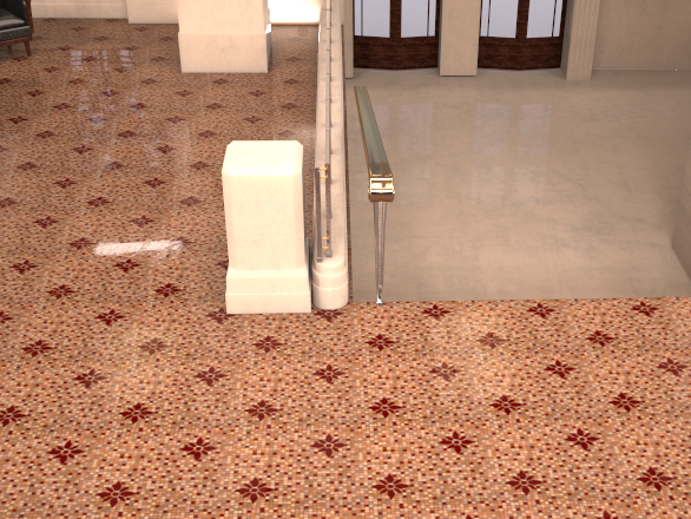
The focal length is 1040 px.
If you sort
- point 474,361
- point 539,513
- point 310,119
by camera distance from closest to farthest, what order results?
point 539,513 < point 474,361 < point 310,119

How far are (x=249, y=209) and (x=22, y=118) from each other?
131 inches

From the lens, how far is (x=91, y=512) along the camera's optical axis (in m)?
4.23

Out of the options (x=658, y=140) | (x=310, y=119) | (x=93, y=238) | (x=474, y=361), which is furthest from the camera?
(x=658, y=140)

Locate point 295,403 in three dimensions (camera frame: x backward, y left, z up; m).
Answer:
(-4.83, 0.23, -0.67)

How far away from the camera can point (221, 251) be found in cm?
610

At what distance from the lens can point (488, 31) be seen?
1732 centimetres

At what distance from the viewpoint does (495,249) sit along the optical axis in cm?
1224

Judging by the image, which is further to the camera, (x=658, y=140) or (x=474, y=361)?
(x=658, y=140)

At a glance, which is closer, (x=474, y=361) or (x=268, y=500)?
(x=268, y=500)

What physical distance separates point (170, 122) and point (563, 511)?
4.70 metres

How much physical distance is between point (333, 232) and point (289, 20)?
4.64 m

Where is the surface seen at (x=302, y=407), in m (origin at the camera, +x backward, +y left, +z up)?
(-4.81, 0.20, -0.69)

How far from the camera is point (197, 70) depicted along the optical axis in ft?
28.6

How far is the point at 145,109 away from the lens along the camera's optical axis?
803 centimetres

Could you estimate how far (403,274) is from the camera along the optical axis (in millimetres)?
11753

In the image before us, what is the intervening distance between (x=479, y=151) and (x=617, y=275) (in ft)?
12.1

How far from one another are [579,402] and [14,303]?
299 centimetres

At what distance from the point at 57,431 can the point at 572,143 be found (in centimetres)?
1152

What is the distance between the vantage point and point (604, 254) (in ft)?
39.8

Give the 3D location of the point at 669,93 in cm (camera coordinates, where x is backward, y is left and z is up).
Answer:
(-1672, -526, 269)

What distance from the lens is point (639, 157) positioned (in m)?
14.5
